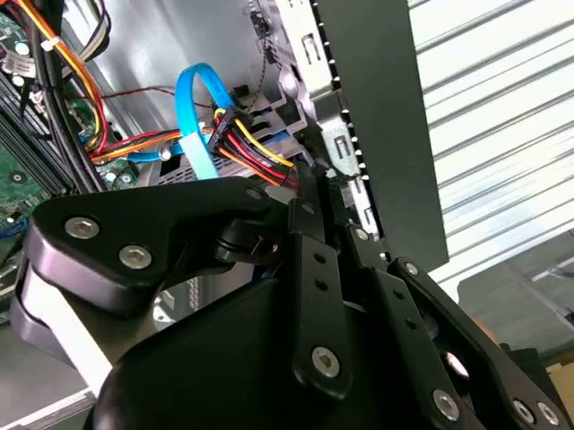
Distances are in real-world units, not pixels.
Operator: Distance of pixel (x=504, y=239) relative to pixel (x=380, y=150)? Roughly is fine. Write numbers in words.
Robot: four hundred three millimetres
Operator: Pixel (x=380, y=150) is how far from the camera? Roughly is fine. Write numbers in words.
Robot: one hundred seventy millimetres
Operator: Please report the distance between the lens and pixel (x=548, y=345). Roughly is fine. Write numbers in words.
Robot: two thousand two hundred eighty-three millimetres
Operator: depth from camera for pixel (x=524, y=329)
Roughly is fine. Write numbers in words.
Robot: two thousand one hundred eighteen millimetres
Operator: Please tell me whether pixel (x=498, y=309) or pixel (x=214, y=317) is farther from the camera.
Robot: pixel (x=498, y=309)
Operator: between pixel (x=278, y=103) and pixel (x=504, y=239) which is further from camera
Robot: pixel (x=504, y=239)
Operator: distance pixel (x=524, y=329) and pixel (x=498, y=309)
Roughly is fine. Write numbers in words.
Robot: three hundred forty-two millimetres
